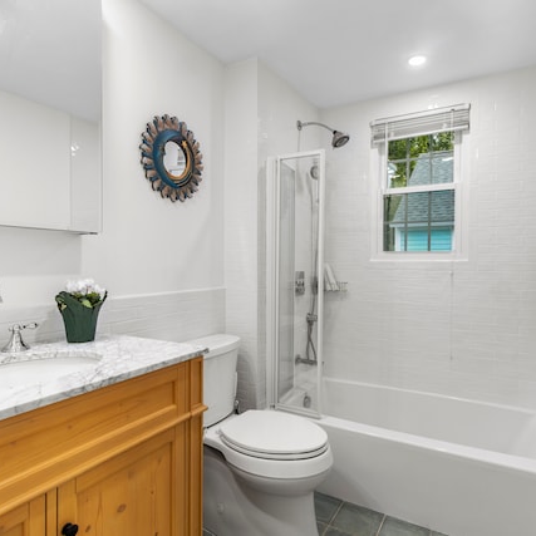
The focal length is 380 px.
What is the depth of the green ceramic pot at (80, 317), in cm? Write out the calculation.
Opposite edges: (69, 293), (69, 343)
Real size: about 18.6 cm
Apparent size = 343 - 293 = 50 px
Depth = focal length * real size / apparent size = 380 * 18.6 / 50 = 141.4 cm
